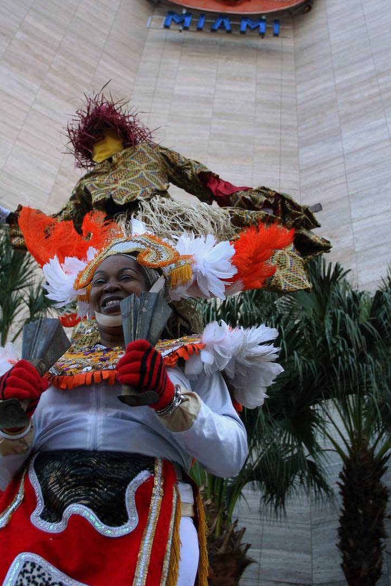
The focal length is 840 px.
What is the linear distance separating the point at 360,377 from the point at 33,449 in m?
4.99

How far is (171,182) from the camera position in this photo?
562cm

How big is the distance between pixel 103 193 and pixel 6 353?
1982mm

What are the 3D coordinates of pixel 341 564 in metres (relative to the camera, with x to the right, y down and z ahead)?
(1.47, 2.74, 8.54)

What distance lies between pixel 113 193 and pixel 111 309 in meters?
1.89

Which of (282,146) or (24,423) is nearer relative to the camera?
(24,423)

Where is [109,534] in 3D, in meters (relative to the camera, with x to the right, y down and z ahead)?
(-0.26, 0.73, 2.56)

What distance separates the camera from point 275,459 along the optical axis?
7.81 m

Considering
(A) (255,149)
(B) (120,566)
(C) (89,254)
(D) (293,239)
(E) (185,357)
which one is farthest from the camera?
(A) (255,149)

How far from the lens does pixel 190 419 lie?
2680 millimetres

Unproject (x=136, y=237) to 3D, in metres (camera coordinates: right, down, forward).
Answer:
(-0.25, -0.23, 3.52)

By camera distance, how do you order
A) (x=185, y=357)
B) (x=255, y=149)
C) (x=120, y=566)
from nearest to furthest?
(x=120, y=566) → (x=185, y=357) → (x=255, y=149)

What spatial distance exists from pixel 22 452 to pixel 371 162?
12.7m

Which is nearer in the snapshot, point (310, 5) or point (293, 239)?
point (293, 239)

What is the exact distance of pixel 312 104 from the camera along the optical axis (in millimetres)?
16650

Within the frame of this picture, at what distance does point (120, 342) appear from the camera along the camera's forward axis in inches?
125

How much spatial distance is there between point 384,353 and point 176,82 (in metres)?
11.2

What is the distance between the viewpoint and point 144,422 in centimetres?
288

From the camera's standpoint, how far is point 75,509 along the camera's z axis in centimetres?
258

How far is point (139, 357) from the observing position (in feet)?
8.35

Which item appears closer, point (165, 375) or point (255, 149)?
point (165, 375)

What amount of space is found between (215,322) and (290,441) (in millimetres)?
5524

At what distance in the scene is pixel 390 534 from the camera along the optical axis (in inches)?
406
